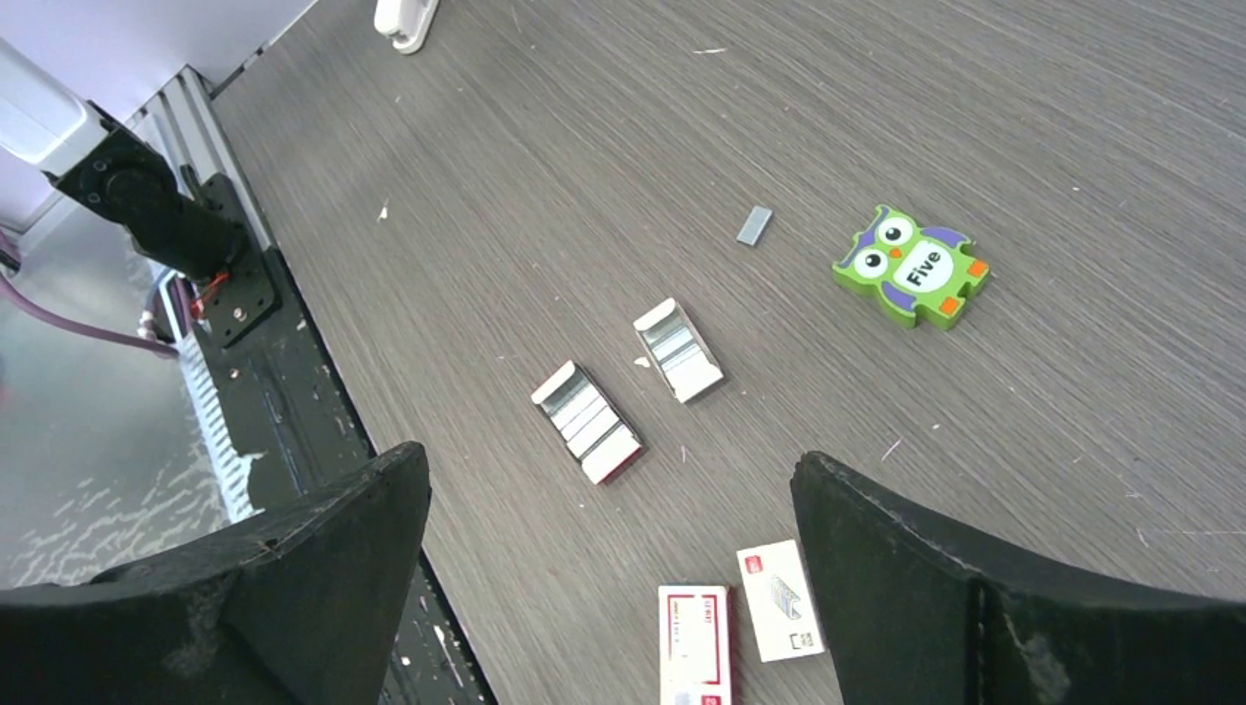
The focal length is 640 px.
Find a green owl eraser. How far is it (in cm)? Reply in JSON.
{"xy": [910, 265], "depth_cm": 34.6}
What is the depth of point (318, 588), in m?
0.081
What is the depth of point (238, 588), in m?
0.064
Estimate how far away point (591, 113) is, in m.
0.476
